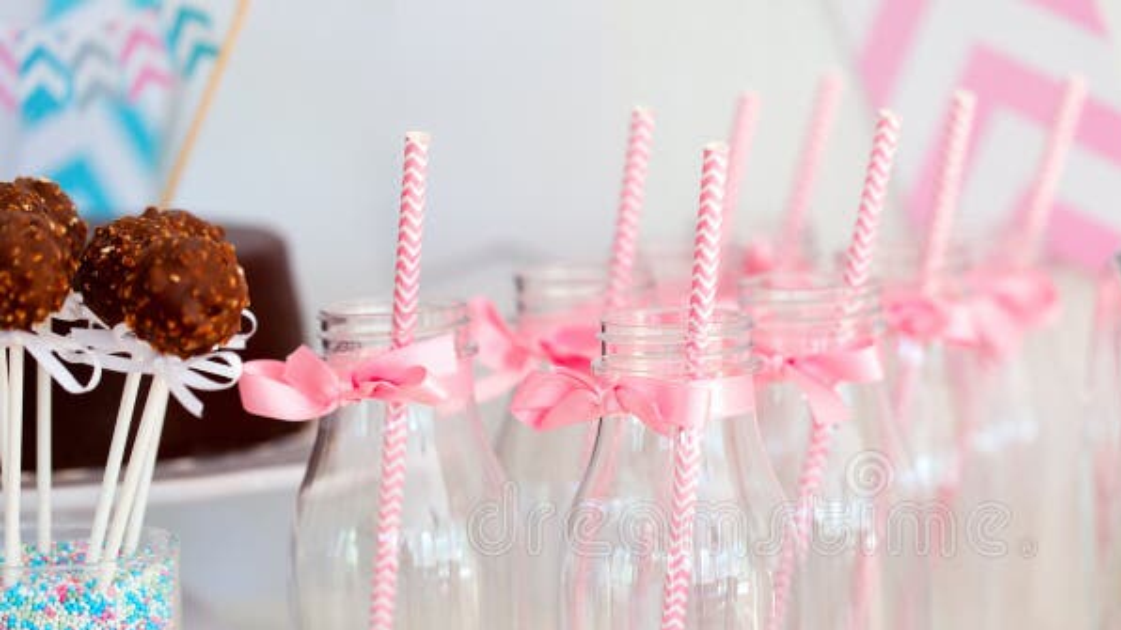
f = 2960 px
How far is the pink striped paper straw seen at (x=687, y=493) away from pixel (x=896, y=555)?
A) 6 centimeters B) 3 centimeters C) 13 centimeters D) 2 centimeters
Answer: C) 13 centimeters
How far is the pink satin ribbon seen at (x=629, y=399) away from the white lollipop stick seen at (x=113, y=467)?
A) 3 centimeters B) 7 centimeters C) 2 centimeters D) 14 centimeters
Answer: D) 14 centimeters
How far is the glass milk bottle seen at (x=728, y=608) away from the chocolate cake pop seen at (x=187, y=294)?
A) 29 centimeters B) 18 centimeters
Answer: B) 18 centimeters
How far is pixel (x=988, y=298) away from pixel (x=871, y=598)?
A) 12 centimeters B) 5 centimeters
Answer: A) 12 centimeters
